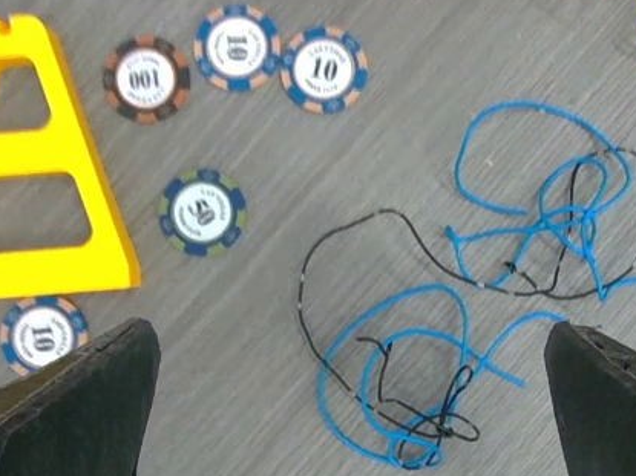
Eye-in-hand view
Report the point-to-point distance between the surface at (x=448, y=69) and the surface at (x=158, y=257).
=> The 3D distance between the surface at (x=448, y=69) and the surface at (x=158, y=257) comes to 6.3 inches.
Measure the straight-line distance from the surface at (x=612, y=170) to the surface at (x=54, y=264).
=> The straight-line distance between the surface at (x=612, y=170) and the surface at (x=54, y=264) is 10.1 inches.
I'd like the distance from the camera to the surface at (x=226, y=274).
=> In this image, the depth of the surface at (x=226, y=274) is roughly 12.2 inches.
Guess how far the surface at (x=239, y=260) is from the lens.
=> The camera sees the surface at (x=239, y=260) at a depth of 12.2 inches.
Range to the surface at (x=158, y=257)?
=> The surface at (x=158, y=257) is at a depth of 12.3 inches.
Report the point-to-point distance between the surface at (x=9, y=264) and the surface at (x=239, y=260).
=> The surface at (x=9, y=264) and the surface at (x=239, y=260) sit about 3.9 inches from each other.
